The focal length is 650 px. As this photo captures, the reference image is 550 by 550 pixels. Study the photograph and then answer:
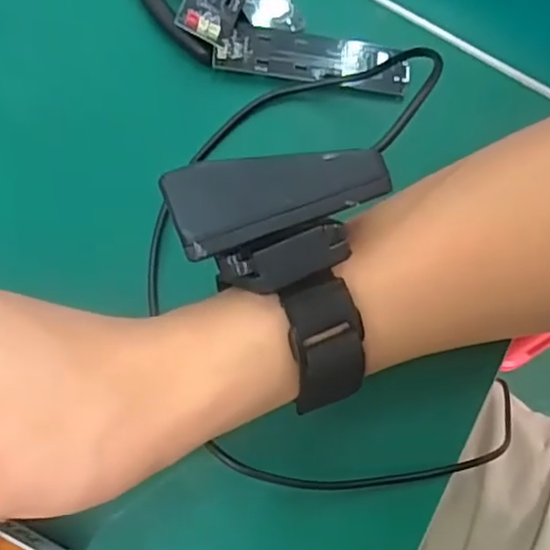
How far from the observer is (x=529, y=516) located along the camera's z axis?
1.304 feet

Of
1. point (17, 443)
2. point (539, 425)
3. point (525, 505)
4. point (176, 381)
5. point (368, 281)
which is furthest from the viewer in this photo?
point (539, 425)

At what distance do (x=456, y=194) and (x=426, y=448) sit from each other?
115 mm

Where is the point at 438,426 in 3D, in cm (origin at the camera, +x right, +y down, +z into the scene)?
(7.4, 6.9, 28.5)

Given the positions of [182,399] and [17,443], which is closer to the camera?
[17,443]

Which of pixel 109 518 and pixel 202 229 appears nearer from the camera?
pixel 202 229

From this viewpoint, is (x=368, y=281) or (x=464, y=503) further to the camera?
(x=464, y=503)

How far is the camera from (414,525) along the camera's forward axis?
0.886 feet

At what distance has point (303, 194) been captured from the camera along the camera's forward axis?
0.684ft

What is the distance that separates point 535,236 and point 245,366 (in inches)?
4.72

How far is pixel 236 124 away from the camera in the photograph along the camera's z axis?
0.318 m

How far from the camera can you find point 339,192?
0.209 m

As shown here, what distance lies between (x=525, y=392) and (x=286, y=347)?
1007mm

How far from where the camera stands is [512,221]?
24.0 centimetres

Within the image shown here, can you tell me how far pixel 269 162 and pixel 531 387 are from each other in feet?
3.379

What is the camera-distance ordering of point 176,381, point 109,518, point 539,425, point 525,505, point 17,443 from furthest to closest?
point 539,425, point 525,505, point 109,518, point 176,381, point 17,443

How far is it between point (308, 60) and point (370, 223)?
11.6 centimetres

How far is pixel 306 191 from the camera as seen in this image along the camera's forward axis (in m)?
0.209

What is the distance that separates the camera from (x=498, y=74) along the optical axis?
336mm

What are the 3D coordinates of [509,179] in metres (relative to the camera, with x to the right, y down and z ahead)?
(0.086, -0.034, 0.240)

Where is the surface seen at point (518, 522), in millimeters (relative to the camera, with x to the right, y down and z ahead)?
(158, 160, 398)

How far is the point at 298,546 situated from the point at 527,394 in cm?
93.7

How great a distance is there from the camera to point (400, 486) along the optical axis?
27.8 centimetres
